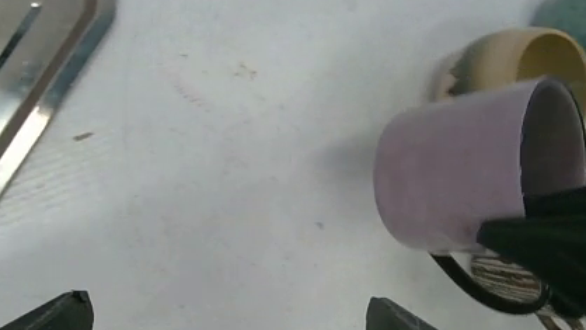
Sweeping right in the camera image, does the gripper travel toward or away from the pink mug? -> Toward.
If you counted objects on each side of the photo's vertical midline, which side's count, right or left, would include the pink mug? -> Right.
